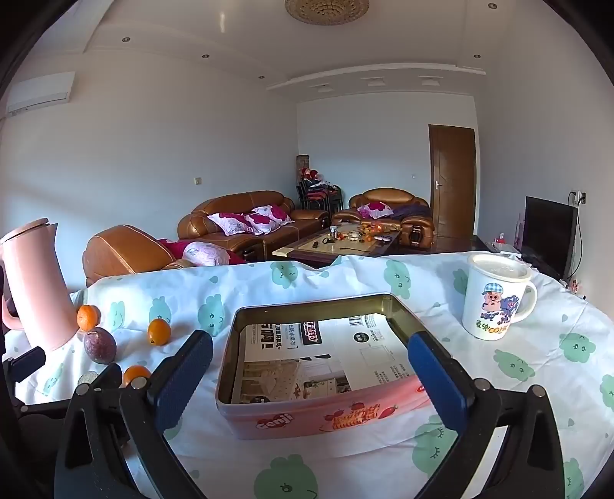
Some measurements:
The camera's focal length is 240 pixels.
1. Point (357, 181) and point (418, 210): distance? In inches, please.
56.0 inches
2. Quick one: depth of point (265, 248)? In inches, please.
93.6 inches
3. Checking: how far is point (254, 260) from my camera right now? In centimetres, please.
224.3 centimetres
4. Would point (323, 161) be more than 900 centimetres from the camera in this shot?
no
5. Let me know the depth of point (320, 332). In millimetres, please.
292 millimetres
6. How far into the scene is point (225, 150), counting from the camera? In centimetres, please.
286.8 centimetres
